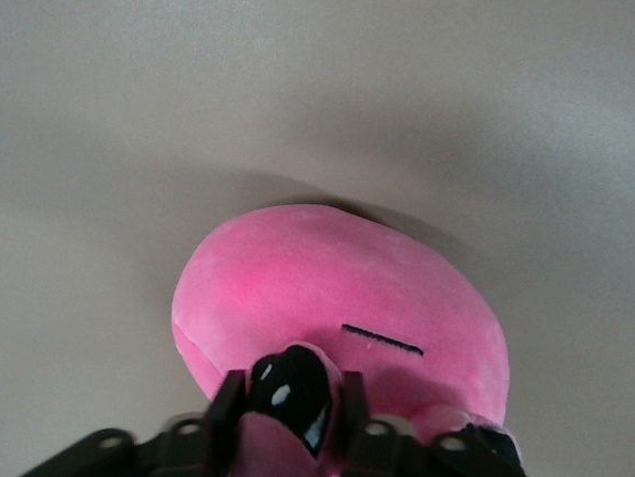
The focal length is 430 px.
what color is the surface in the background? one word Grey
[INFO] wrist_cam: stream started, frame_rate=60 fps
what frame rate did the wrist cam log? The wrist cam logged 60 fps.
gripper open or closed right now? It's partly closed, with part of the plush between the fingers.
Determine whether the point at (408, 155) or the pink toy at pixel (339, 301) is closer to the camera. The pink toy at pixel (339, 301).
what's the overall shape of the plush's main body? rounded, like a smooth blob
